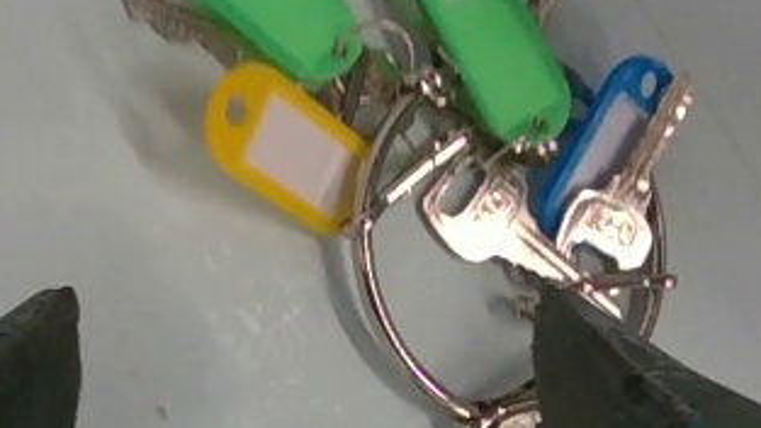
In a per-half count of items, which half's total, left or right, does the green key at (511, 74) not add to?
Left.

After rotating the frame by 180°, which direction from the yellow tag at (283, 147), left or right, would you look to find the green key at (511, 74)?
Left.

